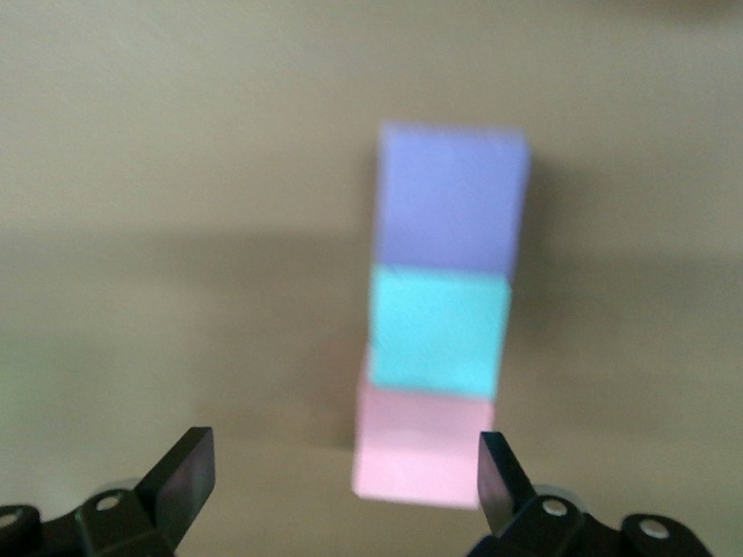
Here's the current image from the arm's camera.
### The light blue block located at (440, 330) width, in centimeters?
6.0 centimeters

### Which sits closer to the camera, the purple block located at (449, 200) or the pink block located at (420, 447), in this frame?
the purple block

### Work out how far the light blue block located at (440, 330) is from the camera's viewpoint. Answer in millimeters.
206 millimeters

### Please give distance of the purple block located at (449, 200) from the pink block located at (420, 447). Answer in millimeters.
122 millimeters

